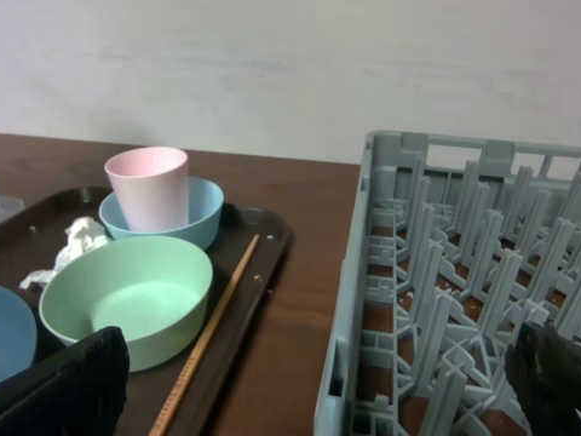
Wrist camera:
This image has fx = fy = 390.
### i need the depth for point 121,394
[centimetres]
I'd estimate 9.7 centimetres.

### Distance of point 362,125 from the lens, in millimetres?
It's roughly 574 millimetres from the lens.

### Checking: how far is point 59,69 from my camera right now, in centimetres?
I'd say 64.1 centimetres.

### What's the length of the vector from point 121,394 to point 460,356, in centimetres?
Looks like 24.3 centimetres.

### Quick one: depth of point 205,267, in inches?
About 12.7 inches from the camera.

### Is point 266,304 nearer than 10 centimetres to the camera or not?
no

